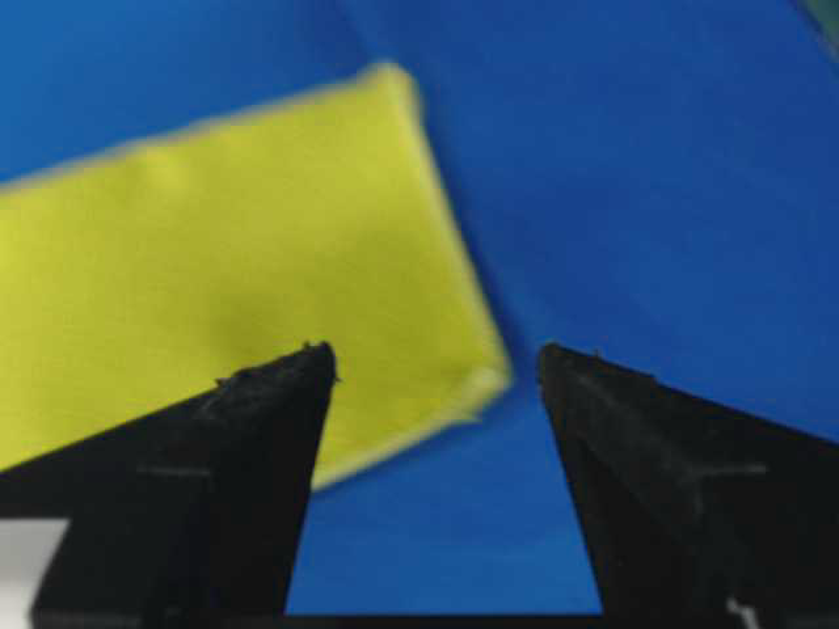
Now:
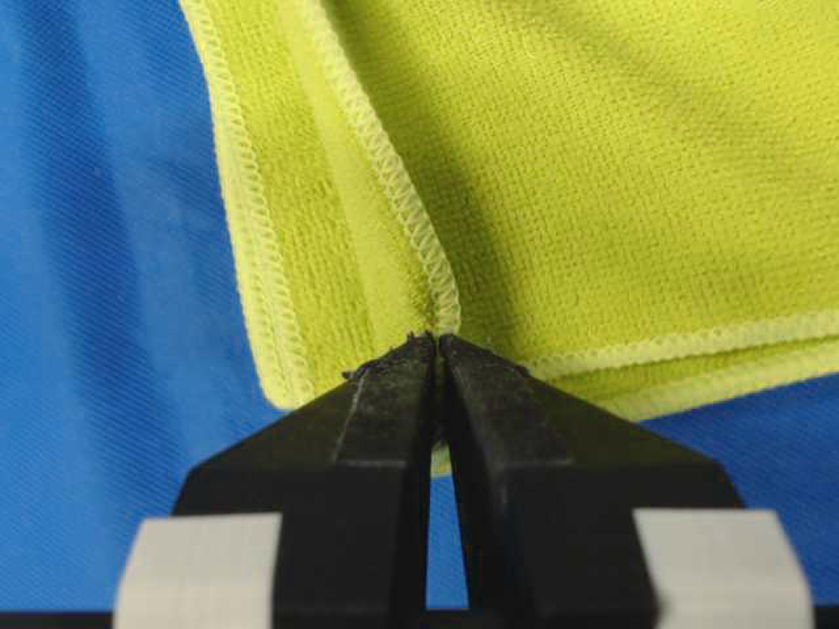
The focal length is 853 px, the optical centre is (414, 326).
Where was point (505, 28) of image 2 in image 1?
out of view
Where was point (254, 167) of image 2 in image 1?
out of view
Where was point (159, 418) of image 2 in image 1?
out of view
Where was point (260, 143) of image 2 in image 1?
out of view
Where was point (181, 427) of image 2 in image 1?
out of view
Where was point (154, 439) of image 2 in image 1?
out of view
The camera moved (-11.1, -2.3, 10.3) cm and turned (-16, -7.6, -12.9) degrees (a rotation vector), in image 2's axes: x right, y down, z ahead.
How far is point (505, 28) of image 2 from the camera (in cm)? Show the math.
In image 1: out of view, so can't triangulate
Depth by eye ≈ 18.5 cm
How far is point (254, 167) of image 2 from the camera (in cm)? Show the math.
In image 1: out of view, so can't triangulate
Depth by eye ≈ 18.1 cm
